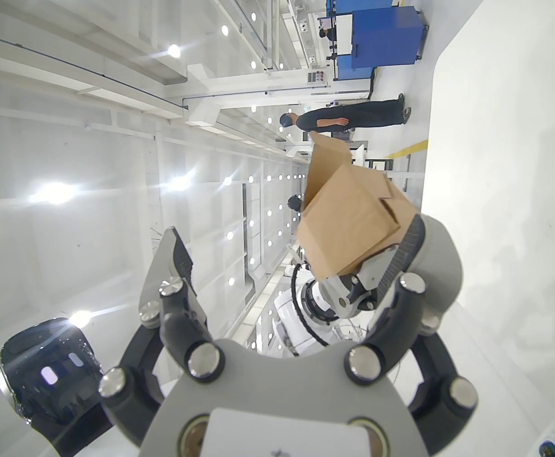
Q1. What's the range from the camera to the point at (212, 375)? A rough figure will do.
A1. 6 centimetres

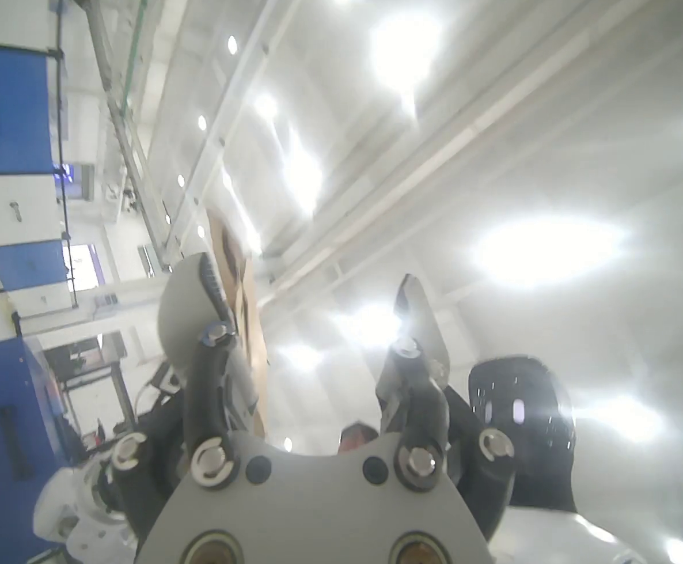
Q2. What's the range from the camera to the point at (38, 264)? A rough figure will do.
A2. 342 centimetres

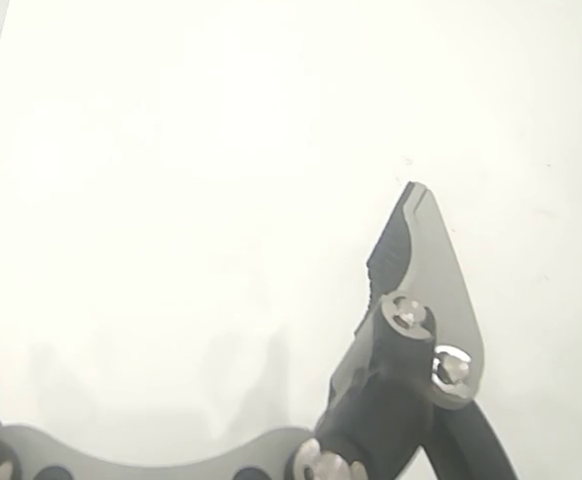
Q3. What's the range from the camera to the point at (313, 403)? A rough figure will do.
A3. 26 centimetres

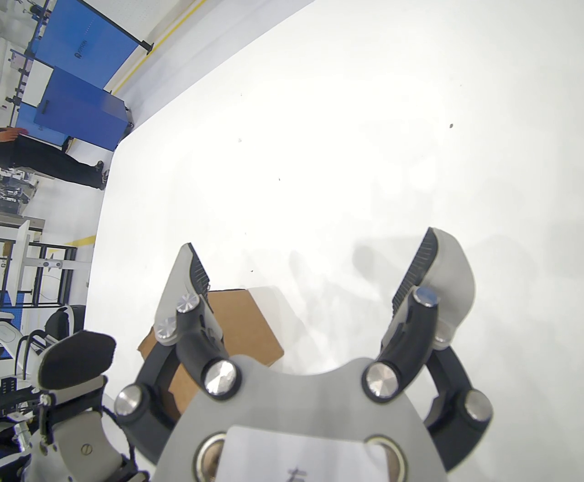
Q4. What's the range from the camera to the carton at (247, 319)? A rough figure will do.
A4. 21 centimetres

